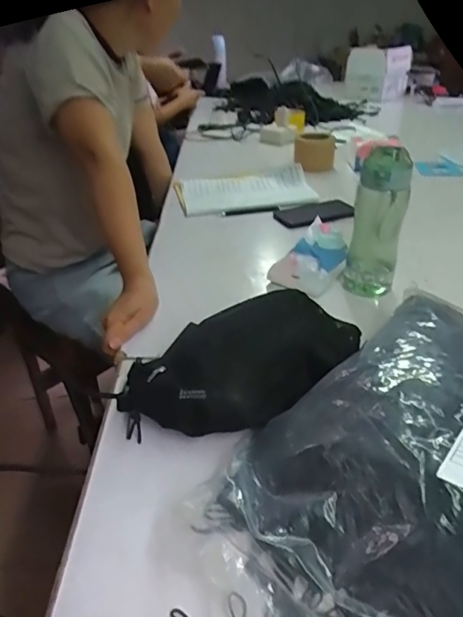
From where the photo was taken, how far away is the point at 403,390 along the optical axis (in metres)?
0.389

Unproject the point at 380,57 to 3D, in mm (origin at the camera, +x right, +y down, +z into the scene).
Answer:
(638, -1074, 2022)

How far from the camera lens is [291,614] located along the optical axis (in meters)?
0.340

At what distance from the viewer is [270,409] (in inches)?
18.32

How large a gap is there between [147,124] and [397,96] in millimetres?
1552

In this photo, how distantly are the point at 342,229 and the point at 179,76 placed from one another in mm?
835

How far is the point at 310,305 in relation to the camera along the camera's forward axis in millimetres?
555

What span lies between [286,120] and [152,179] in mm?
562

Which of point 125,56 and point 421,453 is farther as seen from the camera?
point 125,56

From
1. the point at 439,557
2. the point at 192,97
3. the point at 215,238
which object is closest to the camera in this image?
the point at 439,557

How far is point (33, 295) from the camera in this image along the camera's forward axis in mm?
1020

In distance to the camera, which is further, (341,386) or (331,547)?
(341,386)

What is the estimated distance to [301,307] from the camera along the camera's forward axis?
0.536m

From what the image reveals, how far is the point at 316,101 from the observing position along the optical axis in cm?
176.5

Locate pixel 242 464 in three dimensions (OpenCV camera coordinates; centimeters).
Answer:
(1.0, 14.1, 42.7)

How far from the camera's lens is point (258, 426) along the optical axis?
1.522ft

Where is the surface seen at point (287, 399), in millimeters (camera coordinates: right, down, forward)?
(55, 90, 467)

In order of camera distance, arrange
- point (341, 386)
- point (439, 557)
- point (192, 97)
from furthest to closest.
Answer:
point (192, 97)
point (341, 386)
point (439, 557)

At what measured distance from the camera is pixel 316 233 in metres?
0.731

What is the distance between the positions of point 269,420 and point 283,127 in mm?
1266

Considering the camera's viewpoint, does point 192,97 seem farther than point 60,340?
Yes

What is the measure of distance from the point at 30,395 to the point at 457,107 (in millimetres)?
2005

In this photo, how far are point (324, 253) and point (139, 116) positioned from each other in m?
0.586
